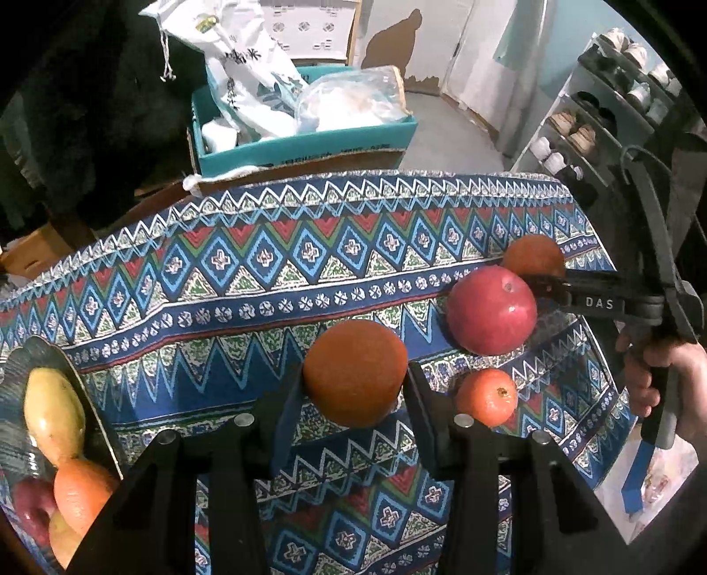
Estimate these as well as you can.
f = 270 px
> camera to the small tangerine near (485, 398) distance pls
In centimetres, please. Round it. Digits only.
16
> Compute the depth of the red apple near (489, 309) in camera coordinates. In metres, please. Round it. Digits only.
0.18
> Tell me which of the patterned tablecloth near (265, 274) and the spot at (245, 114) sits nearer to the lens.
patterned tablecloth near (265, 274)
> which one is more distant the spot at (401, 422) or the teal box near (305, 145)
teal box near (305, 145)
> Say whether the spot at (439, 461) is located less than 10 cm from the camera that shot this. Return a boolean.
True
